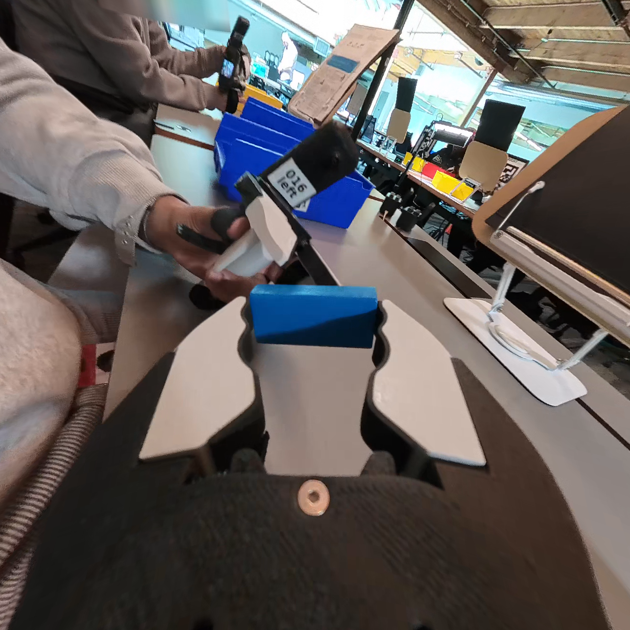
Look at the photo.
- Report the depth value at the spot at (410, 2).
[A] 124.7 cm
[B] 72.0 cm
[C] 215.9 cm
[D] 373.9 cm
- [A]
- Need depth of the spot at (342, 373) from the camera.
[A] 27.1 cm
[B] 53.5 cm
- [A]
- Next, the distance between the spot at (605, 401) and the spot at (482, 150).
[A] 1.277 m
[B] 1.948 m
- [B]
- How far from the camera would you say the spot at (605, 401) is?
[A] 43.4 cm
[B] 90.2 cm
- [A]
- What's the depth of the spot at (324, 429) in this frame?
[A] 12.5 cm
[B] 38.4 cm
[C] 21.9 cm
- [C]
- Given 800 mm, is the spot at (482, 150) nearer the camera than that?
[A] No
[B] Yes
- [A]
